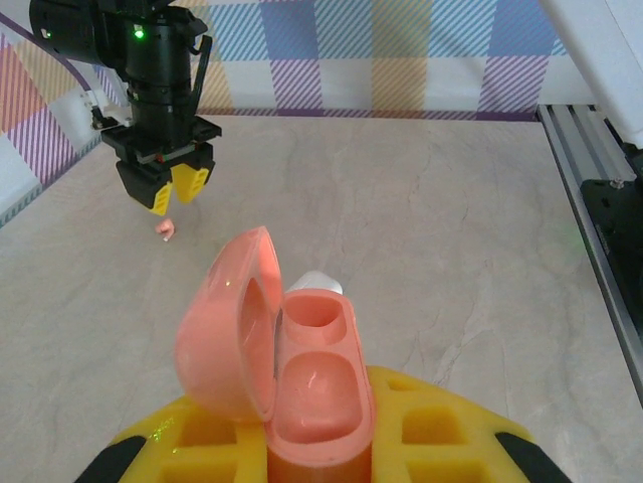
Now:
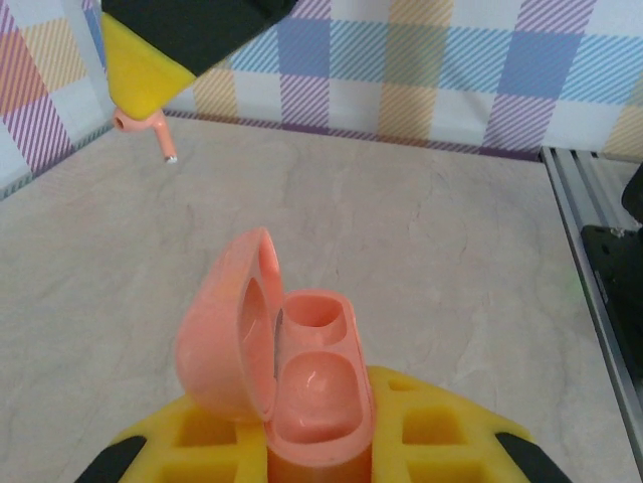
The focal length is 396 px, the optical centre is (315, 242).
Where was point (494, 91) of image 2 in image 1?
[485, 54]
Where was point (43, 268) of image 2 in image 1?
[64, 274]
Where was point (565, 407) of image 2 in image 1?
[570, 356]
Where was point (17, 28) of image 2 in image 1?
[9, 44]
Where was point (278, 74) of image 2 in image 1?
[268, 61]
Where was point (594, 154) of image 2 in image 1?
[591, 107]
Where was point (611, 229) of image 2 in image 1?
[610, 182]
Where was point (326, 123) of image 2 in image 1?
[320, 104]
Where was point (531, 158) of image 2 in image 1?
[528, 118]
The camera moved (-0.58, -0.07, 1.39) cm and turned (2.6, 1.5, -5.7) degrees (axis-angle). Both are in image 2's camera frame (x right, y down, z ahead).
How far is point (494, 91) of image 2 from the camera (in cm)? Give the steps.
Same point in image 1: (485, 54)
Lens distortion: small
Corrected for the turn = (485, 54) rotated by (-2.6, -1.5, 5.7) degrees = (486, 94)
Disparity in x = 486 - 494 = -8 px, too small to triangulate
Estimated depth ~ 59.8 cm
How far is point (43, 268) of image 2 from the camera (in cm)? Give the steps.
Same point in image 1: (64, 274)
Lens distortion: small
Corrected for the turn = (64, 274) rotated by (-2.6, -1.5, 5.7) degrees = (45, 267)
Disparity in x = 45 - 43 = 2 px, too small to triangulate
Estimated depth ~ 42.1 cm
